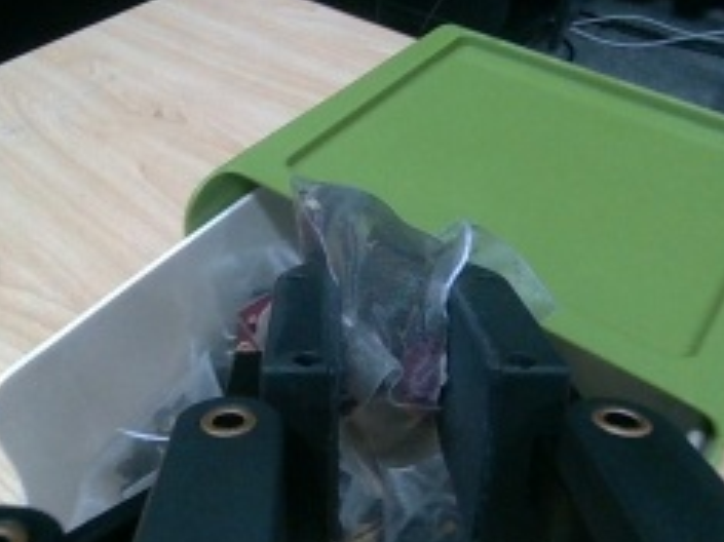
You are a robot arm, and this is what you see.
Input: Find the distance between the white box located at [115, 368] and the surface at [633, 56]. [centimeters]
Output: 187.0 cm
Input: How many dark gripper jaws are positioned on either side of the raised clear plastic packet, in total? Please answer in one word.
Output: Two
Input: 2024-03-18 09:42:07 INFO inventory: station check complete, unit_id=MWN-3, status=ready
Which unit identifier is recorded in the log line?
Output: MWN-3
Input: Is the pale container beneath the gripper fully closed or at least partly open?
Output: The container is at least partly open, as its contents are visible.
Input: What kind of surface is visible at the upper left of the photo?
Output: It is a light-coloured surface with a wood-grain pattern.
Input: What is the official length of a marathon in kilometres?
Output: 42.195 kilometres
